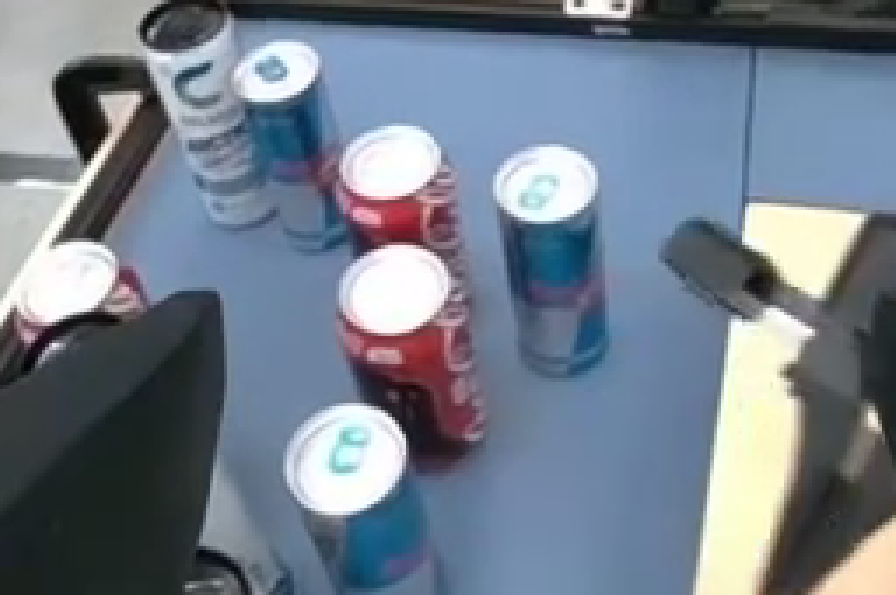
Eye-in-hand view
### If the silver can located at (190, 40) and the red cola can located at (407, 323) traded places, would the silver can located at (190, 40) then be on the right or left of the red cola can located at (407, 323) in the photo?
right

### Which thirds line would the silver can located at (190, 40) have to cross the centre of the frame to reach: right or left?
right

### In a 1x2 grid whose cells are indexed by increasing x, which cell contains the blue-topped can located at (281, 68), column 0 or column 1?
column 0

